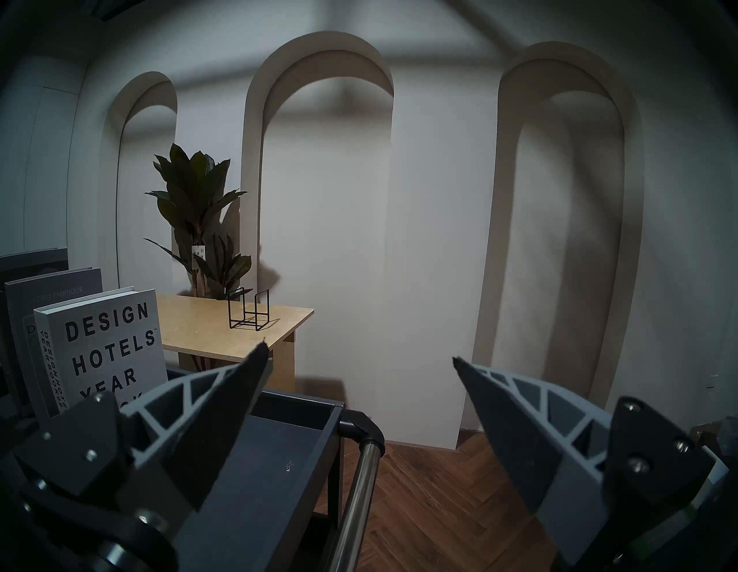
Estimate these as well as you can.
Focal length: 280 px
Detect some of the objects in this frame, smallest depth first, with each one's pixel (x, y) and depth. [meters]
light wooden table: [191, 325]; 1.045 m
black wire rack: [248, 318]; 1.164 m
green leafy plant: [193, 200]; 1.302 m

